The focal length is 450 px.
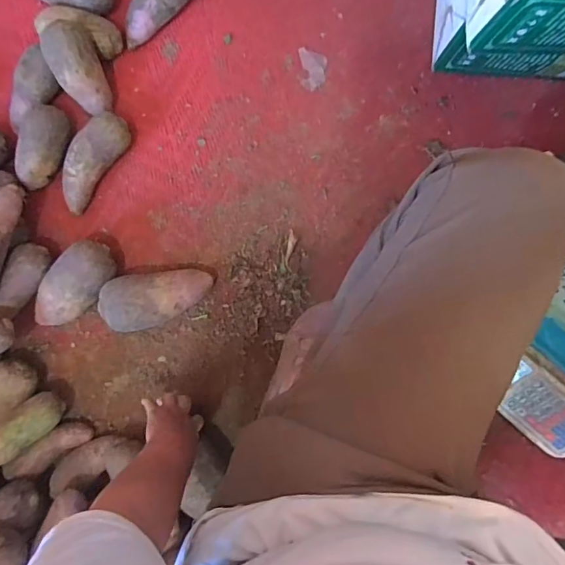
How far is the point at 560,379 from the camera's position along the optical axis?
2.203 ft

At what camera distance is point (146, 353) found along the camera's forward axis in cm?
72.1

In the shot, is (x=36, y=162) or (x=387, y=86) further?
(x=387, y=86)

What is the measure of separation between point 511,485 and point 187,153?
72.4 cm

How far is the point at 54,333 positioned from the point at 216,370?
27.3cm

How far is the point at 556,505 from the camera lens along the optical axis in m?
0.731

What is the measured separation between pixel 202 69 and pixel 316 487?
26.15 inches

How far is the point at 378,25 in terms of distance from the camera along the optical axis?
762 mm

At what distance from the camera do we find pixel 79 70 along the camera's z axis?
658 mm

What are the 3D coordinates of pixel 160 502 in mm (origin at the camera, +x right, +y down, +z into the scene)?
(-113, 198, 403)

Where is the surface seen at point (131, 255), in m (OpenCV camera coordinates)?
(-0.255, -0.046, 0.735)

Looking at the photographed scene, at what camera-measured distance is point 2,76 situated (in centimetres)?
73.9

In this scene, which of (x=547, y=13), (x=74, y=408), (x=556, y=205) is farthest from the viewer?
(x=74, y=408)

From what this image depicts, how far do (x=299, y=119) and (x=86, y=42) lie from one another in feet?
1.140

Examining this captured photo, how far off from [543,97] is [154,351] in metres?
0.754

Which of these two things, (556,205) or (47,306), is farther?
(47,306)

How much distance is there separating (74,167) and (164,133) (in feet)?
0.517

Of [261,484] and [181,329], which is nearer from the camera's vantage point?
[261,484]

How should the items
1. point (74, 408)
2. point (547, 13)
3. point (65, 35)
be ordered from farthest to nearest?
point (74, 408), point (65, 35), point (547, 13)

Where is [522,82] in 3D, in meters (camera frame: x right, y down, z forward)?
(0.380, -0.323, 0.764)

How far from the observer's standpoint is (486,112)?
2.531ft

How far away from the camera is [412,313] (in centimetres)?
40.2

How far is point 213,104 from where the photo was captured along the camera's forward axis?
75.0cm
